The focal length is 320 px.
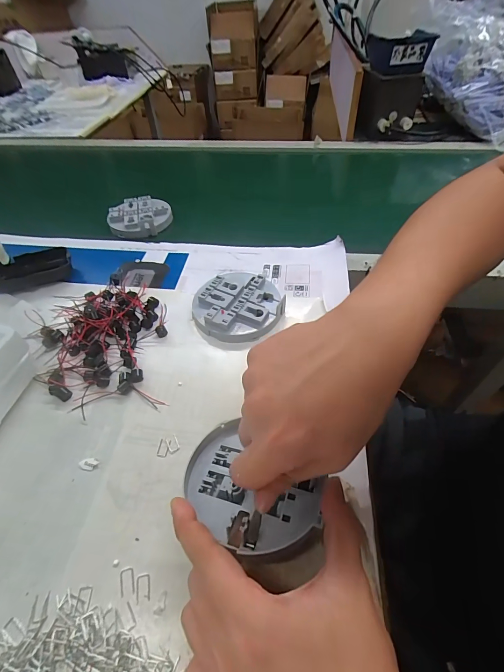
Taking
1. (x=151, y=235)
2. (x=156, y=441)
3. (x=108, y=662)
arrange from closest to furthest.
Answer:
(x=108, y=662), (x=156, y=441), (x=151, y=235)

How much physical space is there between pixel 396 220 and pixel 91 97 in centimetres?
100.1

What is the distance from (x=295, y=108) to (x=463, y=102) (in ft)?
5.519

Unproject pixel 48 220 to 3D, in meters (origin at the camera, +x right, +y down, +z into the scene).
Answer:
(-0.616, -0.351, 0.982)

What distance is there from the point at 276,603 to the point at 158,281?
1.196 feet

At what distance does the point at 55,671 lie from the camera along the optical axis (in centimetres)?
19.3

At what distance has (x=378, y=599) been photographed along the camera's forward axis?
21.3cm

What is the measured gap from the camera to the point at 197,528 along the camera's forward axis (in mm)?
200

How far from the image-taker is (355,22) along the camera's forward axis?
914 millimetres

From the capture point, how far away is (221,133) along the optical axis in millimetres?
2111

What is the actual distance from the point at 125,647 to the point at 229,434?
0.146 m

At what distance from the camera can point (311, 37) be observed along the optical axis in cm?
214.1

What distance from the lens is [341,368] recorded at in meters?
0.181

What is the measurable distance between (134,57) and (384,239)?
1.133 m

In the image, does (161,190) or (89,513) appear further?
(161,190)

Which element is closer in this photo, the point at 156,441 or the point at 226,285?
the point at 156,441

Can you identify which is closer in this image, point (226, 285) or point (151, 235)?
point (226, 285)

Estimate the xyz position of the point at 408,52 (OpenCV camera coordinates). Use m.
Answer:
(0.324, -0.587, 0.670)

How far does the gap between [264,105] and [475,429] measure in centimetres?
230.6

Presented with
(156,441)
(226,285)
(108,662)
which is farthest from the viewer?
(226,285)

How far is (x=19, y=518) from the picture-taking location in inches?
9.90

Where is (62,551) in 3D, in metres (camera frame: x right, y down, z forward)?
(-0.138, 0.158, 0.237)

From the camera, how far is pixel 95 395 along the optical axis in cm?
31.8
